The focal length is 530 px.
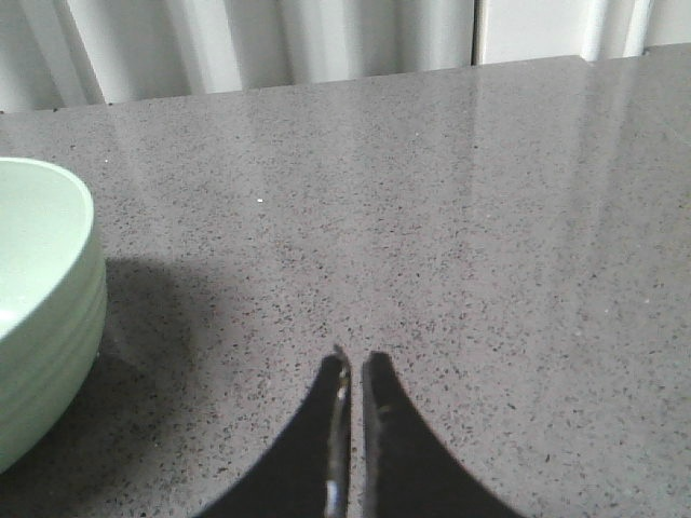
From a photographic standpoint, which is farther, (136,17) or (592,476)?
(136,17)

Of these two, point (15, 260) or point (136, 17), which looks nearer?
point (15, 260)

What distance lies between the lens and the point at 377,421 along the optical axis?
84 mm

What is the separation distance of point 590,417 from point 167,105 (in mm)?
531

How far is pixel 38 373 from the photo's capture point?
0.20 metres

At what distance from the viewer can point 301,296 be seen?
32.2 centimetres

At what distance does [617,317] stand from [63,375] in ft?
0.88

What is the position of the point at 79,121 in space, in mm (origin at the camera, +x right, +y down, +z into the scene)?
(-295, -138, 582)

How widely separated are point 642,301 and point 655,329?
0.069 feet

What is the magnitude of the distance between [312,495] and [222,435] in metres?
0.20

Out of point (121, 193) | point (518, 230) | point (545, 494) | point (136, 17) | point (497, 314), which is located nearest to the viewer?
point (545, 494)

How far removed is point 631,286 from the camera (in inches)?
11.96

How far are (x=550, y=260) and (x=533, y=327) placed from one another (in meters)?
0.06

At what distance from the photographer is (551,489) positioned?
215 mm

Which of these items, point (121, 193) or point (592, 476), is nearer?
point (592, 476)

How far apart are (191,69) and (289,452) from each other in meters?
0.64

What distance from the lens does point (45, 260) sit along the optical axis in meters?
0.30

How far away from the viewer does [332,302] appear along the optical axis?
31.6cm

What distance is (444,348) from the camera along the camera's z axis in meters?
0.28

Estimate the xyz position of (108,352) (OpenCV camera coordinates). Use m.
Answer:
(-0.135, 0.059, 0.299)

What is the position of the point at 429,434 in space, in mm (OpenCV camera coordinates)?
(12, 28, 80)

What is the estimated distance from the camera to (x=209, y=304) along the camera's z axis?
323 millimetres

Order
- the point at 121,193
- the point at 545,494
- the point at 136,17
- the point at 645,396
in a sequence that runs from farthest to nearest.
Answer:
1. the point at 136,17
2. the point at 121,193
3. the point at 645,396
4. the point at 545,494
